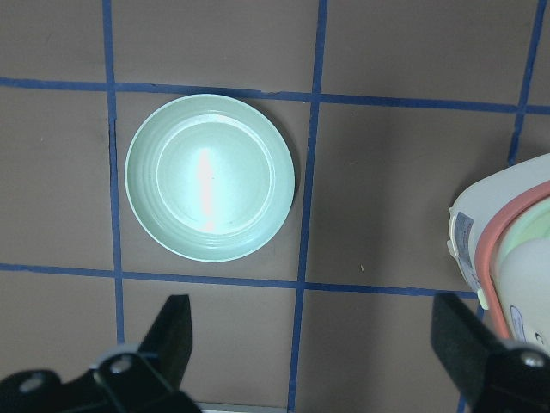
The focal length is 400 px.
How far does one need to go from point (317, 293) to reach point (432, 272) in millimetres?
149

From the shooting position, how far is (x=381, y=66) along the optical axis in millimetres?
466

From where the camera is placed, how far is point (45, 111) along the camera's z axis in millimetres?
483

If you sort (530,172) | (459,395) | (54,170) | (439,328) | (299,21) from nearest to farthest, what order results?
(439,328) → (530,172) → (299,21) → (54,170) → (459,395)

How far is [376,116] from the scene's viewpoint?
0.48m

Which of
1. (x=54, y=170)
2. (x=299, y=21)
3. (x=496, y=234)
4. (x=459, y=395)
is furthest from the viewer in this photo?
(x=459, y=395)

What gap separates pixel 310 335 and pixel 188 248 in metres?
0.20

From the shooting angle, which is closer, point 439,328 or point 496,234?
point 439,328

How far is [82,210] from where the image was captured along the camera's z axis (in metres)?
0.50

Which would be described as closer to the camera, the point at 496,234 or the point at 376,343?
the point at 496,234

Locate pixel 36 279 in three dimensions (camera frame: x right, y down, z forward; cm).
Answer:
(-31.8, 9.7, 52.1)

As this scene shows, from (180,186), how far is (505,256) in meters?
0.36

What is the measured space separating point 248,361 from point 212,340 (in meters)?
0.06

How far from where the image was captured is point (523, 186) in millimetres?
375

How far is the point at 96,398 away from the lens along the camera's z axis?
9.6 cm

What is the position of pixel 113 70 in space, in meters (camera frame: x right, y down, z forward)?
(-0.198, -0.162, 0.473)

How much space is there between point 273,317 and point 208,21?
0.37m

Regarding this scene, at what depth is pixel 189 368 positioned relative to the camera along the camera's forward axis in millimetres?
538

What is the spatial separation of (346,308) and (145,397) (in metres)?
0.45

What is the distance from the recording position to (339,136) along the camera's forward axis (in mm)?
481

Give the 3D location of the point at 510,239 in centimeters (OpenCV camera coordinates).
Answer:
(18.6, 2.7, 31.9)

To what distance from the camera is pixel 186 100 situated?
1.536 feet

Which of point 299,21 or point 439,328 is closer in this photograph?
point 439,328
